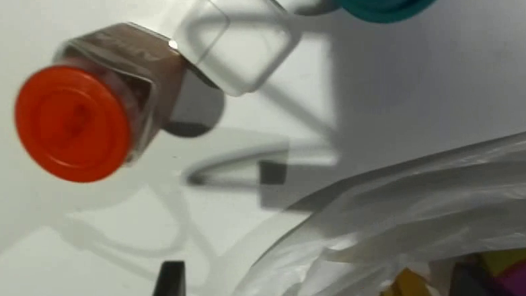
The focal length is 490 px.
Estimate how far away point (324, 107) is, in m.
0.272
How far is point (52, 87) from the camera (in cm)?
17.4
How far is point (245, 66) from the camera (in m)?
0.265
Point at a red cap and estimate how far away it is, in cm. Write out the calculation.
Location: (72, 124)
Edges: (27, 79), (117, 169)
Size in the image = sqrt((117 - 27)^2 + (169 - 79)^2) = 127 px
Actual size: about 4.4 cm
Depth = focal length * actual size / size in the image = 490 * 4.4 / 127 = 17.0 cm
